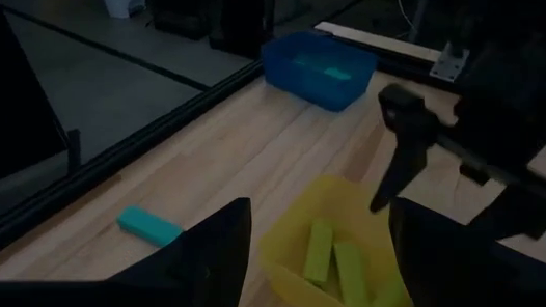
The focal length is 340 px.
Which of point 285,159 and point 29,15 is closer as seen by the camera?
point 285,159

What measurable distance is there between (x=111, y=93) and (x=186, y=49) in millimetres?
761

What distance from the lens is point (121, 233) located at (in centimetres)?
37.7

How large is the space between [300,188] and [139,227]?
19.3cm

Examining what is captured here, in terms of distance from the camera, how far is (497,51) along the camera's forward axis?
0.193m

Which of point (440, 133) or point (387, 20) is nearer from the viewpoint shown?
point (440, 133)

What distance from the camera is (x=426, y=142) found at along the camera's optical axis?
0.872 ft

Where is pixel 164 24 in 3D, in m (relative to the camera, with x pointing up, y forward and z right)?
(1.102, 2.910, -0.922)

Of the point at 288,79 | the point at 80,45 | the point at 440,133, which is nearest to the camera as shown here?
the point at 440,133

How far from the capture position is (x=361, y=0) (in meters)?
3.606

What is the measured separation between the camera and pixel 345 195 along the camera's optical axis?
1.177ft

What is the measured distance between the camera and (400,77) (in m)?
0.666

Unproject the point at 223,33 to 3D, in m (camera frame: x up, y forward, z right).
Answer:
(0.918, 2.597, -0.375)

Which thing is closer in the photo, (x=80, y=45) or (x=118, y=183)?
(x=118, y=183)

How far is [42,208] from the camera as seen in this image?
0.387 m

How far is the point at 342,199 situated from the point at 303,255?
7.2 centimetres

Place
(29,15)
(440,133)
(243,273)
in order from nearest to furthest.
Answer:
(243,273), (440,133), (29,15)

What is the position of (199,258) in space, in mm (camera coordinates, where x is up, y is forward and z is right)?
(-21, 67, -14)

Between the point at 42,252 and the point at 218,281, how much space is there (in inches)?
14.66

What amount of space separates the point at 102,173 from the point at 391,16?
11.279 ft

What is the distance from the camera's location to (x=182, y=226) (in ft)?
1.263

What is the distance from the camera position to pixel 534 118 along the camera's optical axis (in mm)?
192

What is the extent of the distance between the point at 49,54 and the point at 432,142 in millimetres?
3007
